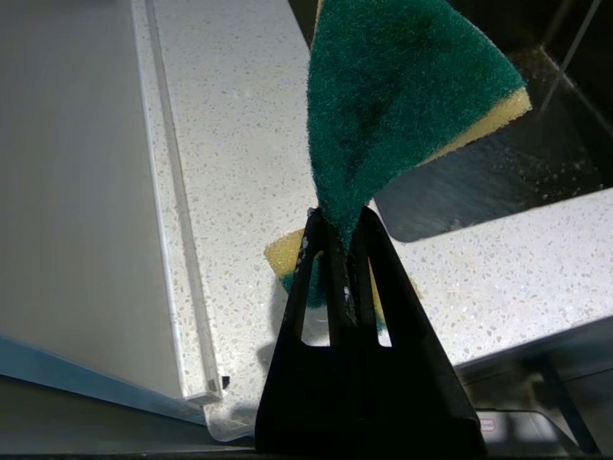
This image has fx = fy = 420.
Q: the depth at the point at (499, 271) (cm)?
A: 33.7
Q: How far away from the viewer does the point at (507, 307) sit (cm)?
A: 32.3
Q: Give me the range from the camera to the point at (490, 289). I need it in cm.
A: 33.0
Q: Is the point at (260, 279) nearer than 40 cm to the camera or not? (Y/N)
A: Y
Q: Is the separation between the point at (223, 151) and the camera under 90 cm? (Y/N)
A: Y
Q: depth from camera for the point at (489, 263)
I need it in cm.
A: 34.1
